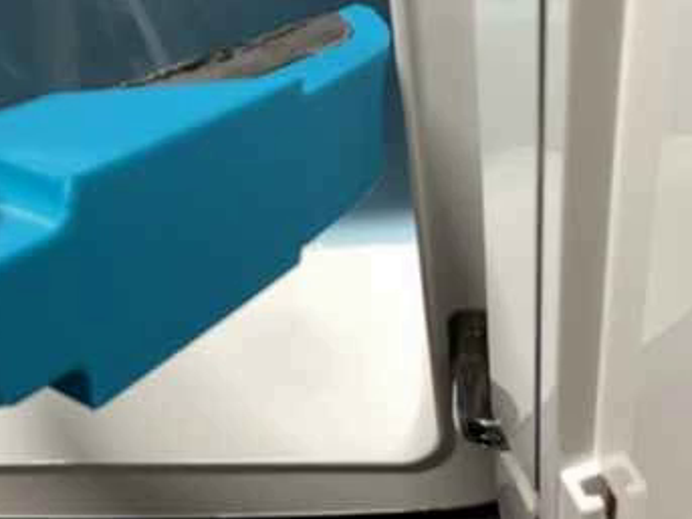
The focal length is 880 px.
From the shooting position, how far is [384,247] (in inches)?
11.27

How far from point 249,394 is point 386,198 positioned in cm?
8.7

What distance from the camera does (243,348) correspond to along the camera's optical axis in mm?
256

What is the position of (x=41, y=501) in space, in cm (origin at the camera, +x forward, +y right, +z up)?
(24.7, -8.2, -6.5)

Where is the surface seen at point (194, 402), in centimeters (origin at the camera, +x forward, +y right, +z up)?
(24.3, -4.1, -3.9)

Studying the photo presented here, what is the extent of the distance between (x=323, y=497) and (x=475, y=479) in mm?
40

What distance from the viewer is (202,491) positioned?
238 mm

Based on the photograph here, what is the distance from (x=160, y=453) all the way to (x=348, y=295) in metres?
0.072

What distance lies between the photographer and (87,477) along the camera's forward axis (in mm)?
241

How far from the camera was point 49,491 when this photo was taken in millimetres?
245

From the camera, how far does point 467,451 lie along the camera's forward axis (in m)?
0.220

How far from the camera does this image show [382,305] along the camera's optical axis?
10.50 inches

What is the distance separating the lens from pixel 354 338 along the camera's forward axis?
0.257 metres

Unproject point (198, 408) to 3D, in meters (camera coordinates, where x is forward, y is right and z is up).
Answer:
(0.241, -0.040, -0.040)

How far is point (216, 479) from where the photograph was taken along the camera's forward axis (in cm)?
23.5
